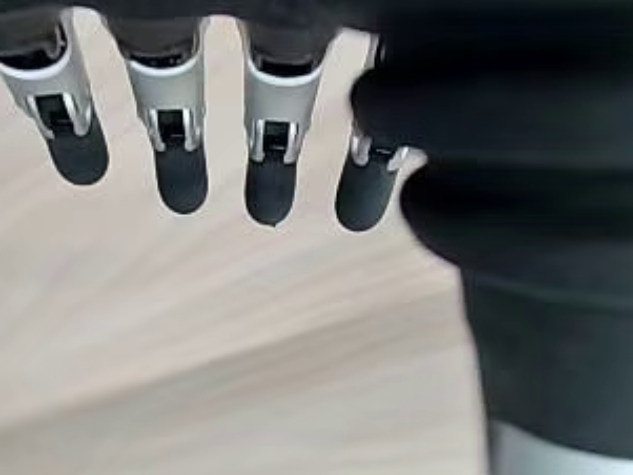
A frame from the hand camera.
Pixel column 123, row 331 closer than pixel column 455, row 171? Answer in JSON.
Answer: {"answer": false}
Given 10 centimeters, is pixel column 461, row 150 nearer the camera than that? Answer in JSON.
Answer: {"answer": true}
Check whether pixel column 295, row 152 lies at a greater depth than pixel column 402, row 99. Answer in JSON.
Answer: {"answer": true}
I want to know how far pixel column 320, row 276 is from the camera. Measure in cm. A rough figure will do. Answer in JSON.
Answer: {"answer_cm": 31}
What's the distance to pixel column 175, row 104 from the camera position (cm)? A rough figure will do. Answer in JSON.
Answer: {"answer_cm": 16}
So how far is pixel column 123, row 331 from pixel column 175, row 104 (cm)? A rough figure will do. Answer in JSON.
Answer: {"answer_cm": 25}
Using depth, how far is pixel column 320, row 276 from pixel column 402, row 99 (cm)? A rough figure will do. Answer in JSON.
Answer: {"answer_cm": 25}
